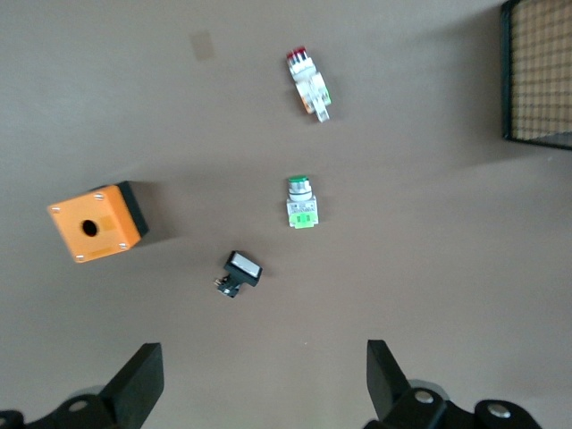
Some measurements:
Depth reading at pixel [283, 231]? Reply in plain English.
Approximately 47.6 centimeters.
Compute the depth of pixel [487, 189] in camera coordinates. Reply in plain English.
45.5 centimeters from the camera.
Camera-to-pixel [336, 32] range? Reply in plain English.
39.8 centimeters.
